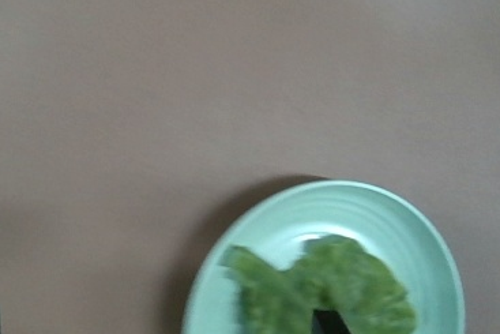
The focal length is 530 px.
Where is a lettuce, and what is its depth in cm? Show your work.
Position in the image: (327, 293)
Endpoints: (240, 329), (406, 290)
Apparent span = √((406 − 240)² + (329 − 290)²) = 171 px
Real span ≈ 11.8 cm
Distance = focal length × real span / apparent span = 530 × 11.8 / 171 = 36.6 cm
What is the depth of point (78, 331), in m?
0.322
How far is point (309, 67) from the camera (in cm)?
35.9
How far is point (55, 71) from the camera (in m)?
0.318
